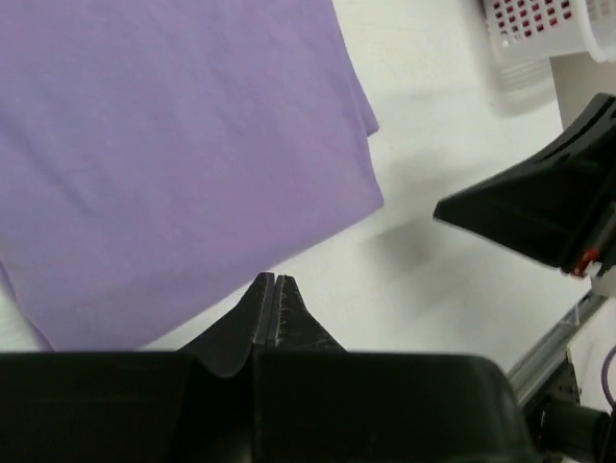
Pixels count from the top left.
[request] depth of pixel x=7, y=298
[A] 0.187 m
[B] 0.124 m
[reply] [A] 0.187 m
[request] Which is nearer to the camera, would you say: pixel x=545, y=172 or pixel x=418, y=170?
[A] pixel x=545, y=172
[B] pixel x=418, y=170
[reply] [A] pixel x=545, y=172
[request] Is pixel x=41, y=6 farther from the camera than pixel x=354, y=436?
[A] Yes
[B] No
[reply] [A] Yes
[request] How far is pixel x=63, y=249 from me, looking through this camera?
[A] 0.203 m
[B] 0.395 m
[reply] [A] 0.203 m
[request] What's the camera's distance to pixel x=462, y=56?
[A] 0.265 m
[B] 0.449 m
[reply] [B] 0.449 m
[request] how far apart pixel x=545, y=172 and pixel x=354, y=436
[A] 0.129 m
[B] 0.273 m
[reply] [B] 0.273 m
